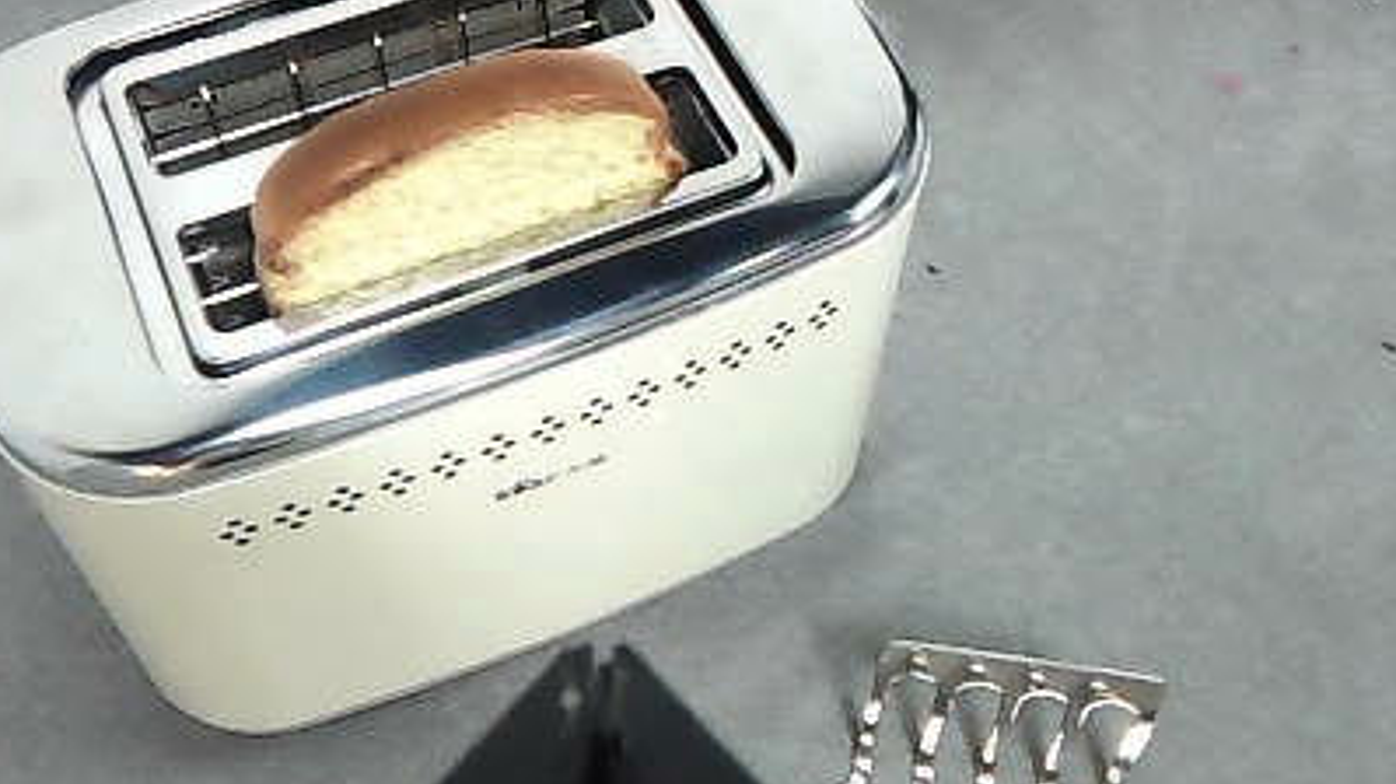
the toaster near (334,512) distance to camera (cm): 38.3
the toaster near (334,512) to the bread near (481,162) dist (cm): 9.1
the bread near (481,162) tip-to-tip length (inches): 4.0
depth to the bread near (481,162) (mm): 374
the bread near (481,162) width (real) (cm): 4.4
